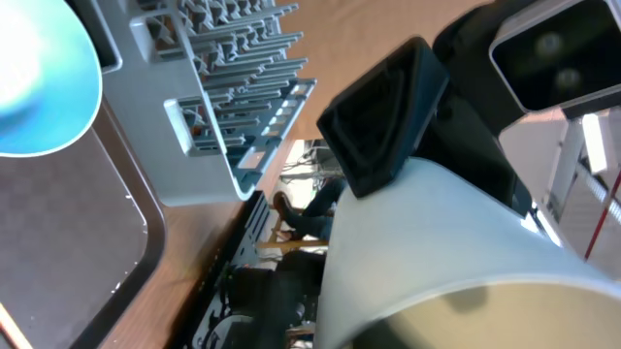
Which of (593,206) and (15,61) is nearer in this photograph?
(15,61)

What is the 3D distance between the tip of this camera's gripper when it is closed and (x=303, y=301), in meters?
0.32

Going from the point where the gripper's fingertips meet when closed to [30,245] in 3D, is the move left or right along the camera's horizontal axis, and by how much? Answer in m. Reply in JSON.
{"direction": "left", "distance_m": 0.209}

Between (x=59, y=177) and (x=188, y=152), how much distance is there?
110 mm

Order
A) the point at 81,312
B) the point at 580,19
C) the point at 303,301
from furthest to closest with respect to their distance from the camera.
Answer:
1. the point at 303,301
2. the point at 81,312
3. the point at 580,19

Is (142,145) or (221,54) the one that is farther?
(221,54)

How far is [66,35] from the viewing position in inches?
8.85

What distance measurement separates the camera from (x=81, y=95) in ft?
0.76

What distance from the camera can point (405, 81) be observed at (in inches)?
5.14

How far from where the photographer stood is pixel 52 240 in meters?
0.25

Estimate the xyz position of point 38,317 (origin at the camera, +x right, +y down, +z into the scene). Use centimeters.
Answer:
(-20.8, 10.8, 23.6)

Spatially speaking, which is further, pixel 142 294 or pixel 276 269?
pixel 276 269

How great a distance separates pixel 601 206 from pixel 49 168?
4.29 m

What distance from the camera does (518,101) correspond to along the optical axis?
0.15 metres

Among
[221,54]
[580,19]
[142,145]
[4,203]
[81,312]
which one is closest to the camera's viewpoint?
[580,19]

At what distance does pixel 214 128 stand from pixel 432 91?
0.731 ft

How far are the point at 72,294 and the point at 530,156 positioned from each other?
13.906ft

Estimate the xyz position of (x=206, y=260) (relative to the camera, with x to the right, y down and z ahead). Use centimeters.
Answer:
(-15.3, 12.2, 44.9)

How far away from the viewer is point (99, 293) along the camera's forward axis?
0.933ft

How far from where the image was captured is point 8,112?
0.22m

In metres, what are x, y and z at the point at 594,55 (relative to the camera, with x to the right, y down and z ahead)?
(0.116, -0.049, 0.128)

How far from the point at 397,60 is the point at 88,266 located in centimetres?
30.3

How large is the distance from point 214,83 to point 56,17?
9.06 inches

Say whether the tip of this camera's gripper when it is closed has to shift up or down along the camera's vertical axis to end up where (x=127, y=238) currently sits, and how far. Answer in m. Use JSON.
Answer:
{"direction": "down", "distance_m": 0.031}

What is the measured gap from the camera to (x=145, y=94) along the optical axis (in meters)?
0.29

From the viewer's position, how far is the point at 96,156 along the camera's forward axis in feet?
0.94

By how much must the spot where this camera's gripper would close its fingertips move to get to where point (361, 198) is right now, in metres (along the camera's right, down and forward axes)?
(0.020, -0.024, 0.031)
